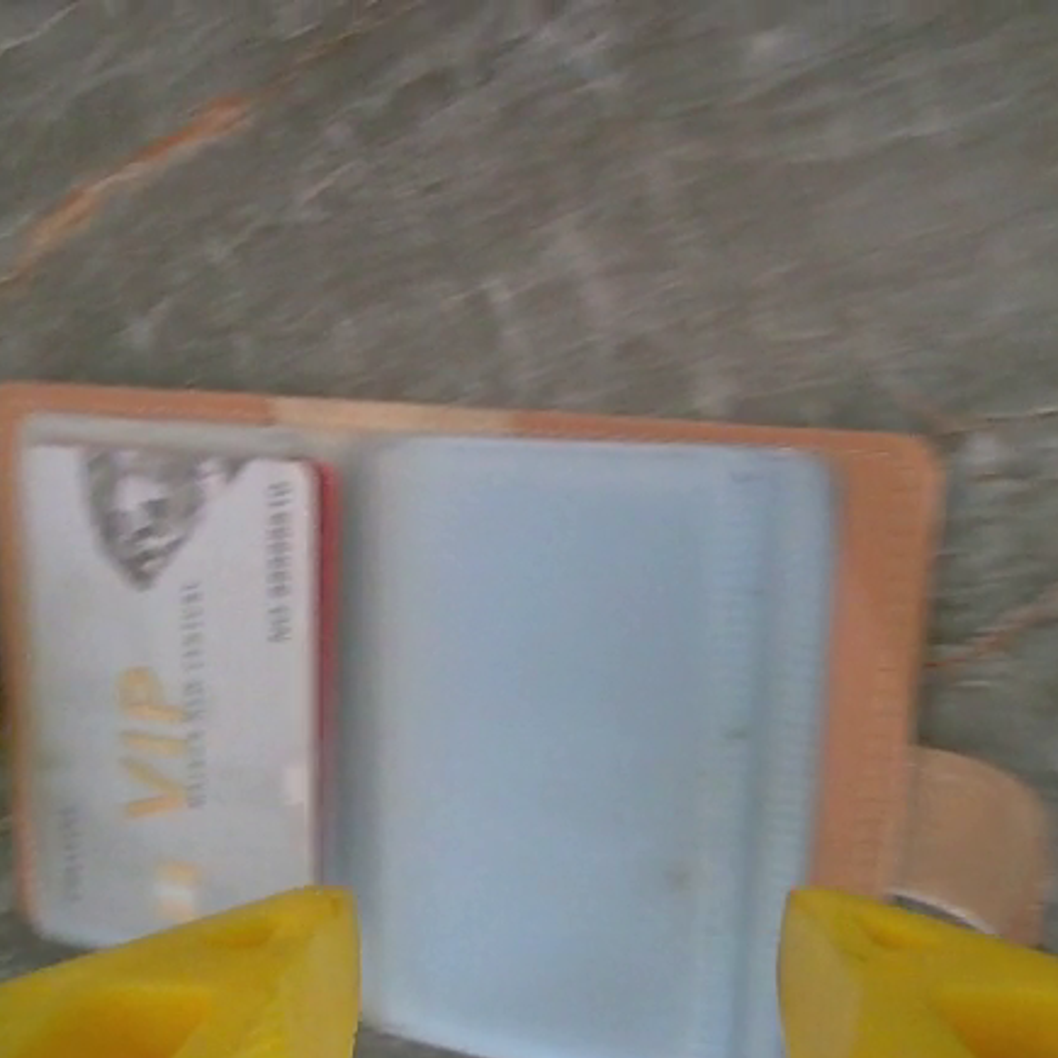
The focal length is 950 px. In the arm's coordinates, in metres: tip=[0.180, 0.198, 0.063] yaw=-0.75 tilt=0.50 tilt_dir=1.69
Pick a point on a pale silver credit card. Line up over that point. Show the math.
Pale silver credit card: pixel (171, 584)
Spot straight below the gripper: (684, 794)
Error right in the image ≈ -0.085 m
Error up in the image ≈ 0.025 m
Image right, in the arm's axes = (cos(yaw), sin(yaw)) = (cos(-0.75), sin(-0.75)) = (0.732, -0.682)
Image up, in the arm's axes = (-sin(yaw), cos(yaw)) = (0.682, 0.732)
Move = error right * image right + error up * image up = -0.085 * (0.732, -0.682) + 0.025 * (0.682, 0.732) = (-0.045, 0.076) m
Target = tip + move = (0.180, 0.198) + (-0.045, 0.076) = (0.135, 0.274) m
Length of the move = sqrt((-0.045)^2 + 0.076^2) = 0.088 m
Lined up before the move (within 0.02 m)? 0.088 >= 0.02, so no
